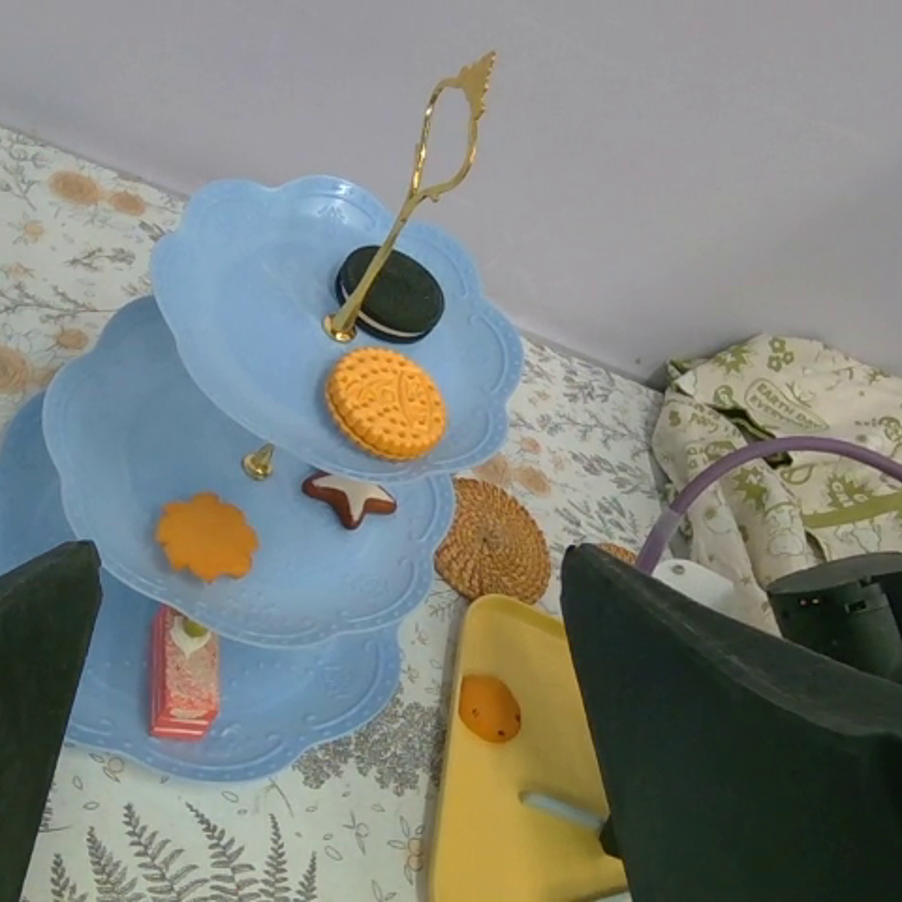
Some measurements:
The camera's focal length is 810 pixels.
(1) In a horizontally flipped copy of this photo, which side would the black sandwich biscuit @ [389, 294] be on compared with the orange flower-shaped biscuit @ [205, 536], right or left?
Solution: Left.
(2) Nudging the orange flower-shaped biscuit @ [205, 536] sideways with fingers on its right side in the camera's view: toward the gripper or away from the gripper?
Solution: Away from the gripper.
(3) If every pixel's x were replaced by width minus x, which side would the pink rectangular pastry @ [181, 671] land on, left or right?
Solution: Right.
